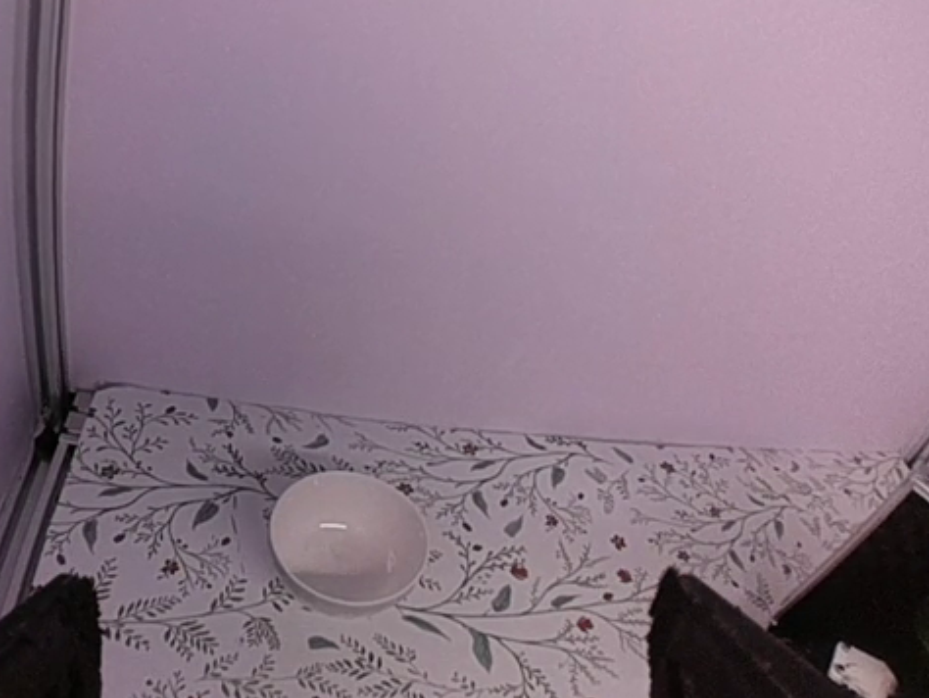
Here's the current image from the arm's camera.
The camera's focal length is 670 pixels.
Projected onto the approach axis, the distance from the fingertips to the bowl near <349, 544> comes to 11.5 in.
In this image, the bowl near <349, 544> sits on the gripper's left.
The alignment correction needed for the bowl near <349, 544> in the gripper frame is 0.7 in left and 12.0 in down.
